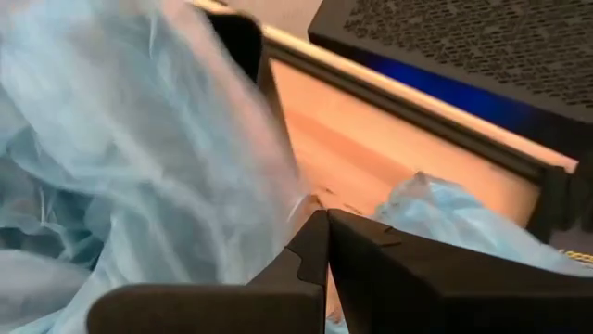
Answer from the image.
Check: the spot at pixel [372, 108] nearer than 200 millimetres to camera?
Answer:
no
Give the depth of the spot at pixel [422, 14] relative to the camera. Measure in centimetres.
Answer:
around 57.6 centimetres
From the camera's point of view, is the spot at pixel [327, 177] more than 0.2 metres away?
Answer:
yes
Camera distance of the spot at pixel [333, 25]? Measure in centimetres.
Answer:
around 60.3 centimetres
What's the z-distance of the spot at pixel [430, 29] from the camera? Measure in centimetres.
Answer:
around 56.7 centimetres
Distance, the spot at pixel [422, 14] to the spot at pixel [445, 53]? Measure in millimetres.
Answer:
around 94 millimetres
